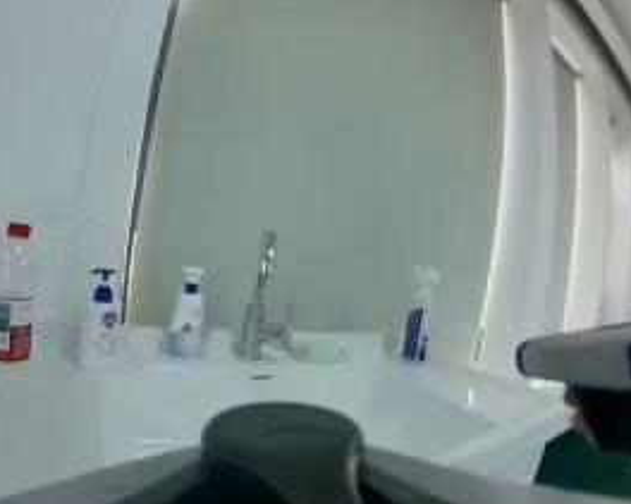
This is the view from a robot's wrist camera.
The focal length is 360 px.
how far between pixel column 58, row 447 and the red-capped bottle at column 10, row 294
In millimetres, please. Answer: Approximately 238 mm.
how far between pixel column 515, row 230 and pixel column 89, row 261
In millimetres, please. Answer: Approximately 1670 mm.
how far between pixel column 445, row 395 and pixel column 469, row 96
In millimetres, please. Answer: Approximately 1309 mm.
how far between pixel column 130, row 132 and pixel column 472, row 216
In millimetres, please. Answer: Approximately 1352 mm.
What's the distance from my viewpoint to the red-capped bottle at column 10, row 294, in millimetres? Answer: Approximately 378 mm.
